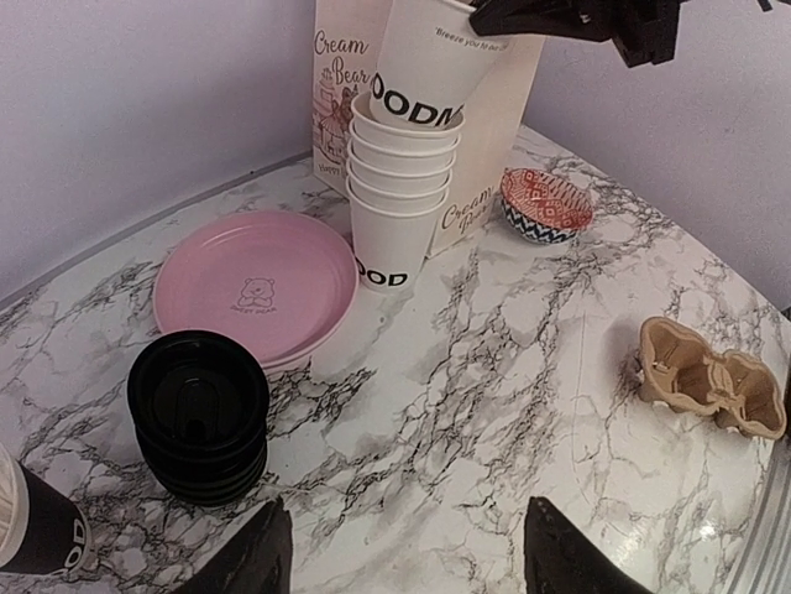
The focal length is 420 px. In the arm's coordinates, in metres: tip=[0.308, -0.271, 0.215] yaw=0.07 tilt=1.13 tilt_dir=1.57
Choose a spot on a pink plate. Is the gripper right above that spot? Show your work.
Pink plate: pixel (265, 279)
Where the gripper would land: (367, 571)
Offset right in the image: about -0.112 m
Offset up in the image: about 0.259 m
Image right, in the arm's axes = (cos(yaw), sin(yaw)) = (cos(0.07), sin(0.07)) = (0.998, 0.070)
Image up, in the arm's axes = (-sin(yaw), cos(yaw)) = (-0.070, 0.998)
Move = offset right * image right + offset up * image up = -0.112 * (0.998, 0.070) + 0.259 * (-0.070, 0.998) = (-0.130, 0.251) m
Goal = tip + move = (0.308, -0.271) + (-0.130, 0.251) = (0.178, -0.020) m
Length of the move = sqrt((-0.130)^2 + 0.251^2) = 0.283 m
Lined up (within 0.02 m)? 0.283 >= 0.02, so no
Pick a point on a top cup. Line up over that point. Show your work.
Top cup: pixel (386, 136)
Where the gripper would land: (367, 571)
Offset right in the image: about -0.006 m (measured in the arm's xy plane; from this camera angle, the point appears right of the landing spot)
Offset up in the image: about 0.252 m
Image right, in the arm's axes = (cos(yaw), sin(yaw)) = (cos(0.07), sin(0.07)) = (0.998, 0.070)
Image up, in the arm's axes = (-sin(yaw), cos(yaw)) = (-0.070, 0.998)
Move = offset right * image right + offset up * image up = -0.006 * (0.998, 0.070) + 0.252 * (-0.070, 0.998) = (-0.024, 0.251) m
Goal = tip + move = (0.308, -0.271) + (-0.024, 0.251) = (0.284, -0.020) m
Length of the move = sqrt((-0.024)^2 + 0.251^2) = 0.252 m
Lined up before the move (within 0.02 m)? 0.252 >= 0.02, so no
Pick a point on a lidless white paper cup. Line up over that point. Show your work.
Lidless white paper cup: pixel (435, 61)
Where the gripper would land: (367, 571)
Offset right in the image: about 0.016 m
Offset up in the image: about 0.234 m
Image right, in the arm's axes = (cos(yaw), sin(yaw)) = (cos(0.07), sin(0.07)) = (0.998, 0.070)
Image up, in the arm's axes = (-sin(yaw), cos(yaw)) = (-0.070, 0.998)
Move = offset right * image right + offset up * image up = 0.016 * (0.998, 0.070) + 0.234 * (-0.070, 0.998) = (0.000, 0.235) m
Goal = tip + move = (0.308, -0.271) + (0.000, 0.235) = (0.308, -0.036) m
Length of the move = sqrt(0.000^2 + 0.235^2) = 0.235 m
Lined up before the move (within 0.02 m)? 0.235 >= 0.02, so no
